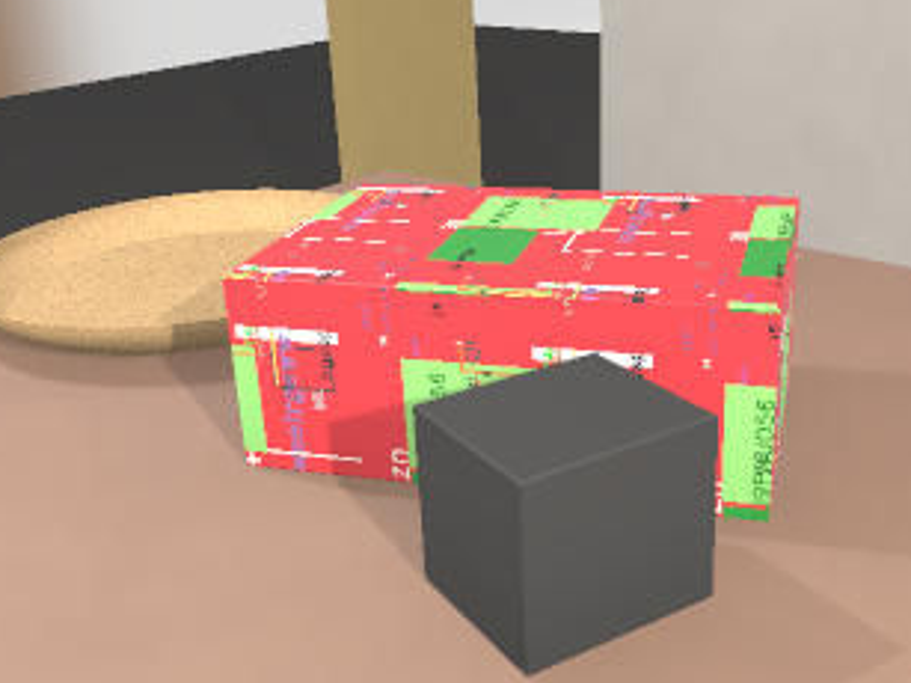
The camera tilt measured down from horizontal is 22 deg.
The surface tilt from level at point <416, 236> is 0 deg.
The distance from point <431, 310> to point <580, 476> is 10.2 cm.
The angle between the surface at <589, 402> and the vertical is 90 deg.
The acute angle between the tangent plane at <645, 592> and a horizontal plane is 90 deg.
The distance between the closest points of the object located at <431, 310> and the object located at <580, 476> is 0.7 cm.
